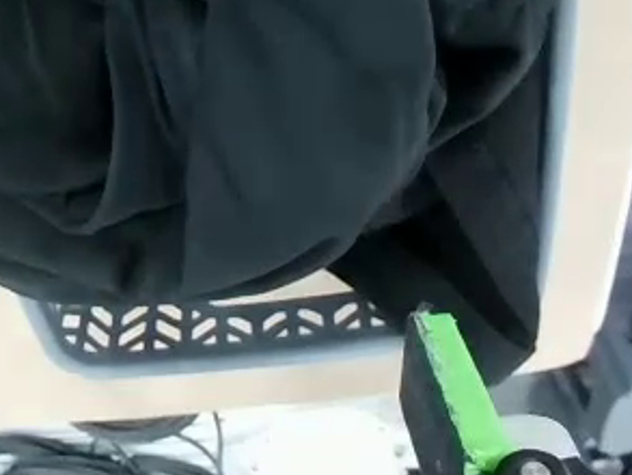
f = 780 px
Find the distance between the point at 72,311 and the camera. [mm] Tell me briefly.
Its depth is about 345 millimeters.
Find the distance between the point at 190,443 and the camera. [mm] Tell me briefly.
Its depth is about 873 millimeters.
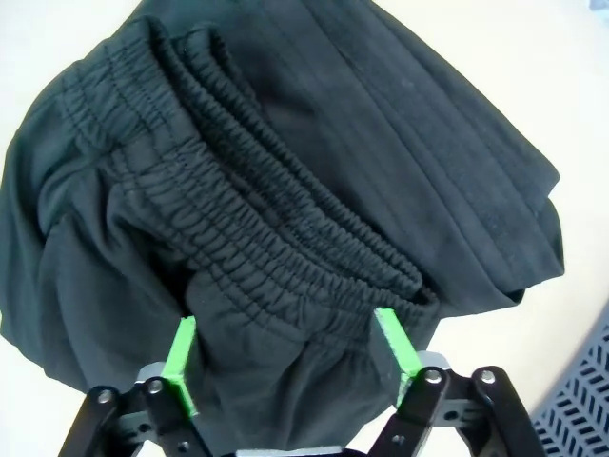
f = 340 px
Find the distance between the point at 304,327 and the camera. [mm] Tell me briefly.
Its depth is about 129 millimeters.
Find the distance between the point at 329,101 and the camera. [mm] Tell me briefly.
Its depth is about 124 millimeters.
